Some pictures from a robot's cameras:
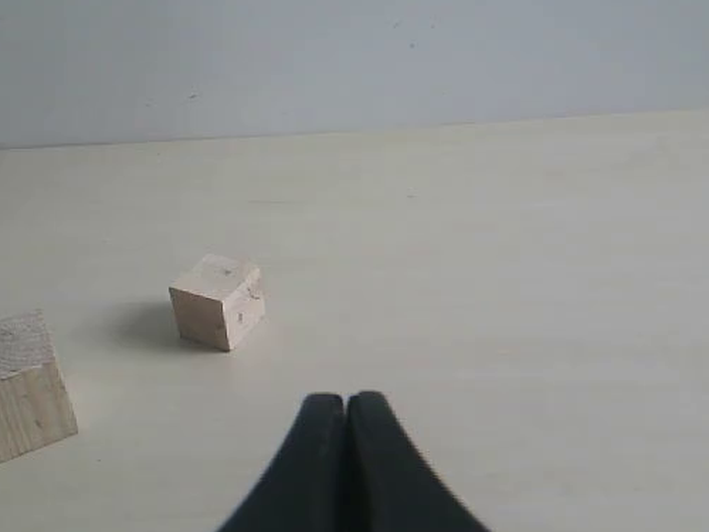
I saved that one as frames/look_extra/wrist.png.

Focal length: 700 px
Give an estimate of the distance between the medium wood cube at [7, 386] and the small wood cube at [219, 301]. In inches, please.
4.5
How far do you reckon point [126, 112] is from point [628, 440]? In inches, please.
21.1
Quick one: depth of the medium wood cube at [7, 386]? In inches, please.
13.2
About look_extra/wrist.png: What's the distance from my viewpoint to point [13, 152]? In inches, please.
26.7
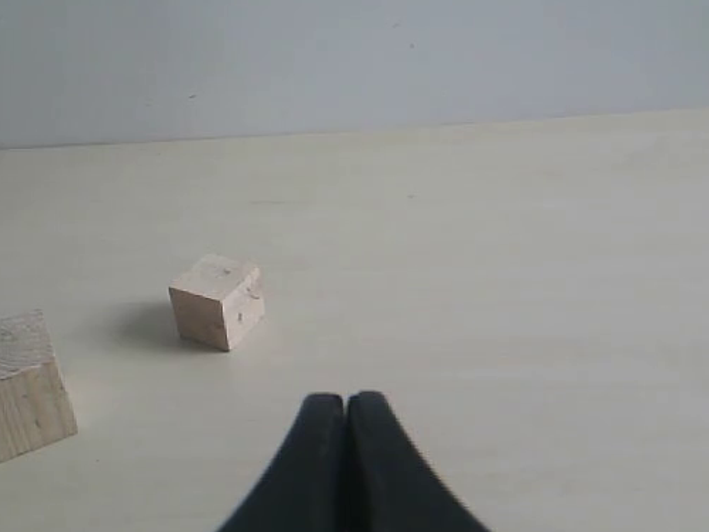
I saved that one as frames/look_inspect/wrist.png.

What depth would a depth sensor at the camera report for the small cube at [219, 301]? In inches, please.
15.7
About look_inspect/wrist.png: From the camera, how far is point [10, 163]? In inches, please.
25.9
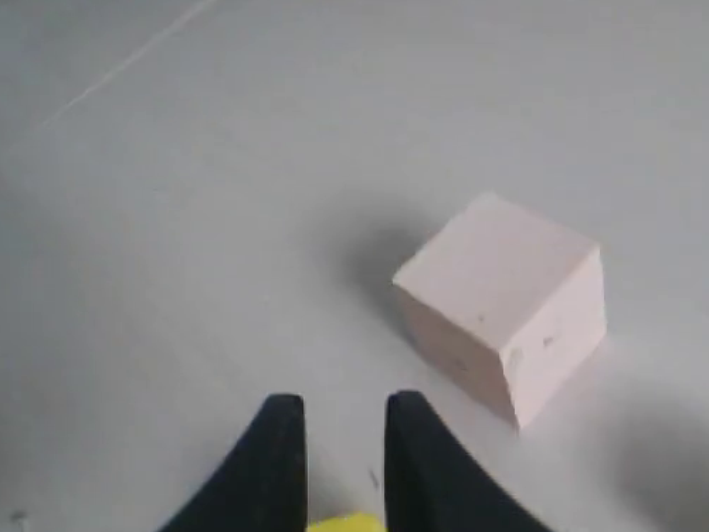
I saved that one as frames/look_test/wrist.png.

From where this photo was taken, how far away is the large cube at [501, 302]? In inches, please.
14.5
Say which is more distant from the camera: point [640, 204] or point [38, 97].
point [38, 97]
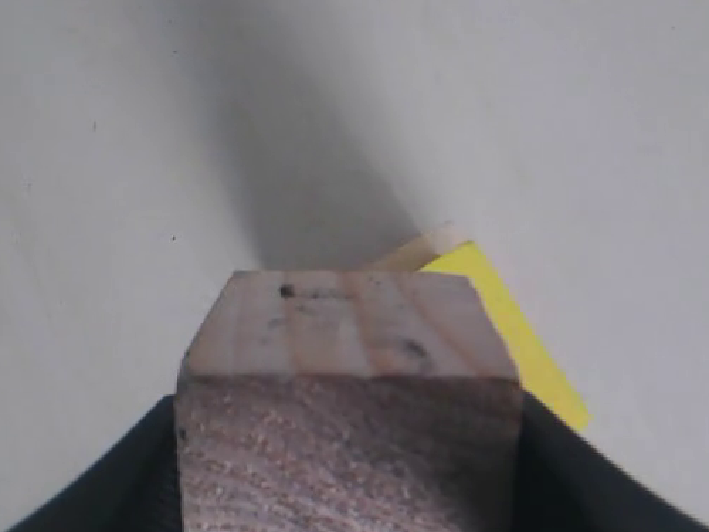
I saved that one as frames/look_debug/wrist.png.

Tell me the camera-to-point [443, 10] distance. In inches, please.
13.8
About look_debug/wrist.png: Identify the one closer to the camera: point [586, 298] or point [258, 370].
point [258, 370]
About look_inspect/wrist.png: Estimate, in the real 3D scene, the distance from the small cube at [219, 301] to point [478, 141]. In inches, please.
14.3
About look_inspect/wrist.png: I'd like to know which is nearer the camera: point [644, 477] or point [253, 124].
point [644, 477]
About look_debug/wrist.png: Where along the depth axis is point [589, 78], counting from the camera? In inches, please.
13.6
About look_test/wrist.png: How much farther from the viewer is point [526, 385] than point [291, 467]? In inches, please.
11.6
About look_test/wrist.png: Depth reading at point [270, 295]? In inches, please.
21.2
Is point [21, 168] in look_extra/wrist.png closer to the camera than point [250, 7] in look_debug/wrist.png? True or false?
false
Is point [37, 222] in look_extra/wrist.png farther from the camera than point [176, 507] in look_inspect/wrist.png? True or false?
true
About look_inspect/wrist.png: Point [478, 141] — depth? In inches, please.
26.4
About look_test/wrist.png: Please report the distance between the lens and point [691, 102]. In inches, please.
20.7
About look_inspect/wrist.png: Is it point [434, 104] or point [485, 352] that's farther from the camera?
point [434, 104]
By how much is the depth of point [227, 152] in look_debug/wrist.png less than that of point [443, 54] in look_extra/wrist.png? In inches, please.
12.3
